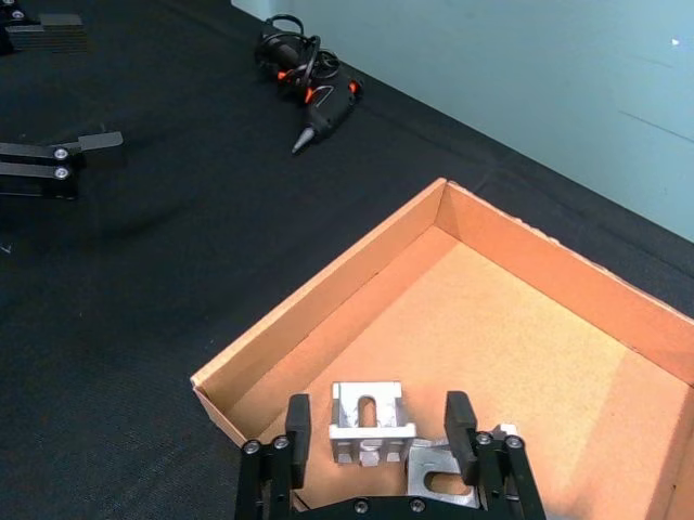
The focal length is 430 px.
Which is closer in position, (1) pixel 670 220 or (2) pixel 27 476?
(2) pixel 27 476

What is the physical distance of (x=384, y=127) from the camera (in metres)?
0.389

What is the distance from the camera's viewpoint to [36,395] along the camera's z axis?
0.697 feet

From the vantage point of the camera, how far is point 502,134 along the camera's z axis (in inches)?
27.06

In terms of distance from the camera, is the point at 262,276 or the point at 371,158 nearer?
the point at 262,276

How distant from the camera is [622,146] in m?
0.568

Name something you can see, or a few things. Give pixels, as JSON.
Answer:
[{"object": "silver angle iron", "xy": [371, 420]}]

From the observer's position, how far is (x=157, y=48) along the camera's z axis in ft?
1.498

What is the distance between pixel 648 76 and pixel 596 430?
481mm

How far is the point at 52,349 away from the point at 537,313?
0.281 m

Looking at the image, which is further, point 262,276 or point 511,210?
point 511,210

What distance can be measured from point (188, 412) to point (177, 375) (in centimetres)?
2.2

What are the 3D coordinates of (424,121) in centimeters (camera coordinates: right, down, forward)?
(7.4, -13.1, 40.1)

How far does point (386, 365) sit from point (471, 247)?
0.113 m

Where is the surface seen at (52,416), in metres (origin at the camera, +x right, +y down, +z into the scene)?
(-0.143, 0.076, 0.207)

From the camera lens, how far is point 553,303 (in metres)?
0.273

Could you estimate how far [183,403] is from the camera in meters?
0.216

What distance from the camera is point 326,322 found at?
25.1 cm
